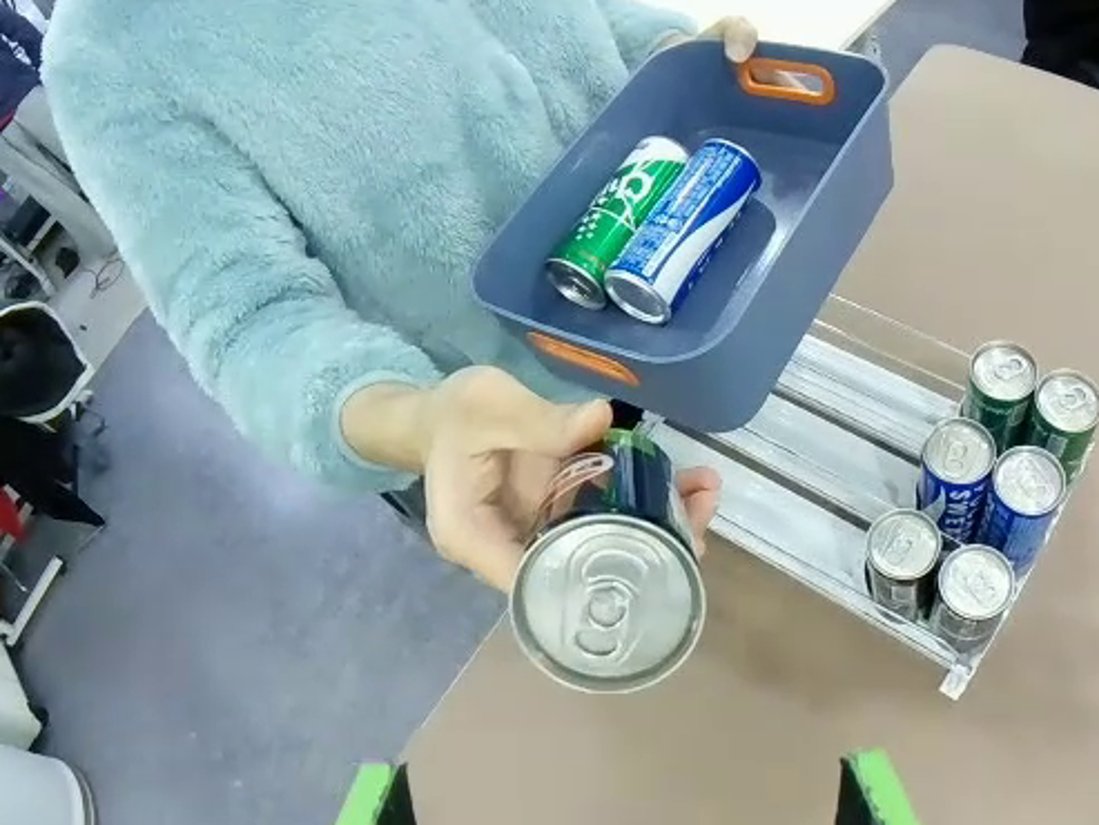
**Question:** Which way could the green can at (576,264) slide in the image and risk hitting the dark can at (903,538), left or right? Return JSON.
**Answer:** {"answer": "right"}

**Question:** If the dark can at (903,538) were nudged slightly to the right from the camera's view, would the dark can at (903,538) and the blue can at (652,279) end up closer together or further apart? Return JSON.
**Answer:** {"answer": "further apart"}

